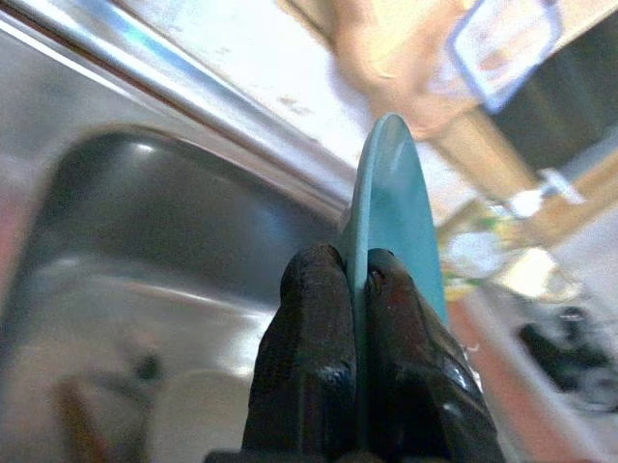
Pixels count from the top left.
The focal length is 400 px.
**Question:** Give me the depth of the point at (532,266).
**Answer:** Depth: 54.4 centimetres.

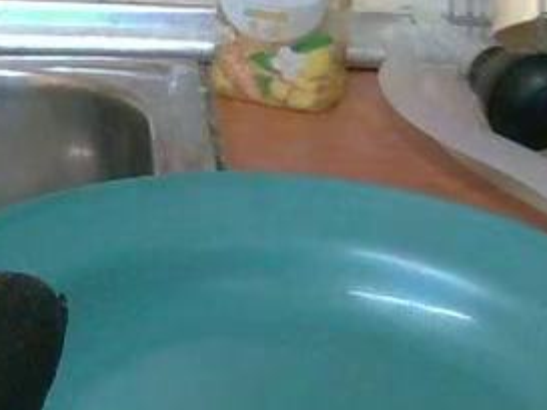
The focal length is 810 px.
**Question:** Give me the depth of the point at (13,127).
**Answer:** Depth: 48.9 centimetres.

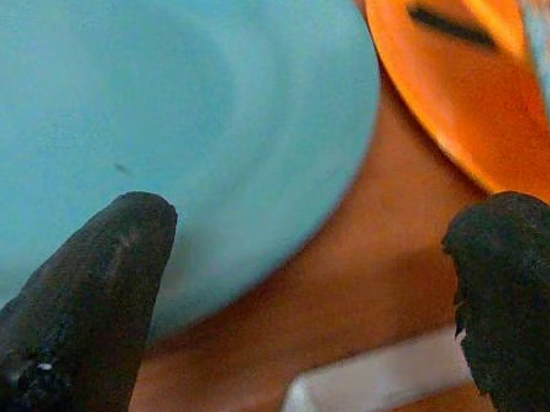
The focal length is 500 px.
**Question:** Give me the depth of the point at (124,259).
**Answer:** Depth: 7.7 centimetres.

